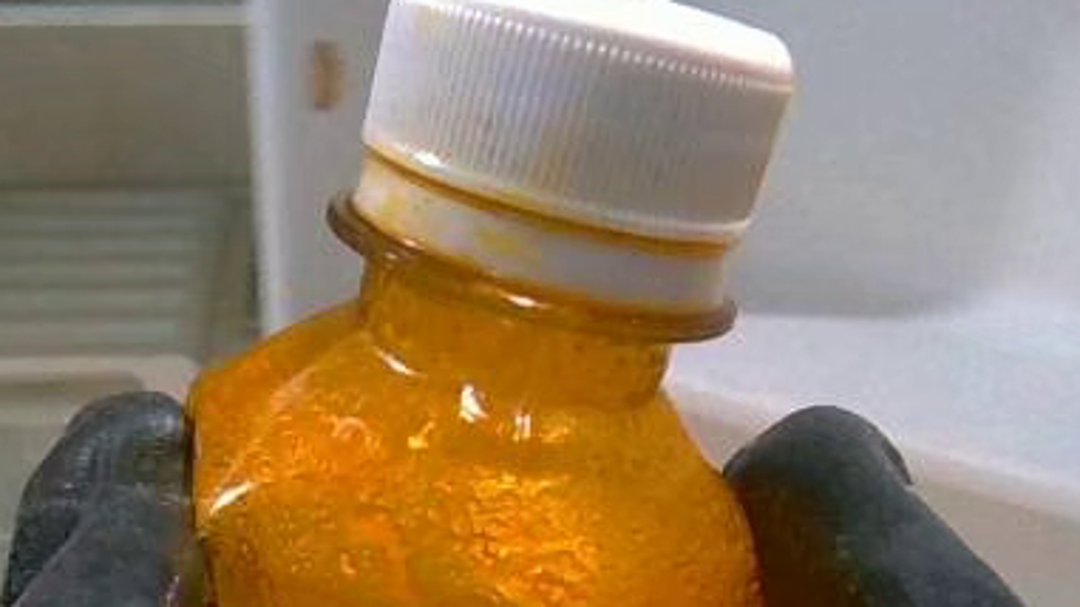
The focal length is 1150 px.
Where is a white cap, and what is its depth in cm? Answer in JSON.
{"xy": [596, 106], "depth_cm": 7.0}
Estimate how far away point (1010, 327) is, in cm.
26.0
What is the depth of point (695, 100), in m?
0.071
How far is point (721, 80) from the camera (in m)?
0.071
